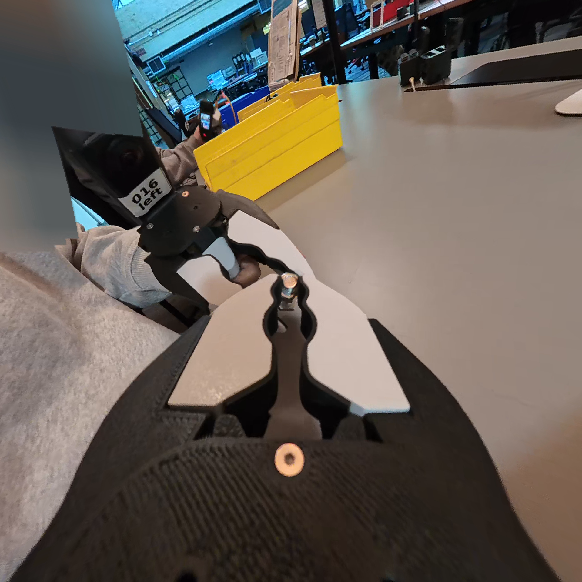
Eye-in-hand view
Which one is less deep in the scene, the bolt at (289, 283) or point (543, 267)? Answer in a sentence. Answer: The nearer one is the bolt at (289, 283).
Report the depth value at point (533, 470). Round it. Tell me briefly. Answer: Close to 12cm.
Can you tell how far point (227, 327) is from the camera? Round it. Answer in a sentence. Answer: It's about 9cm away.
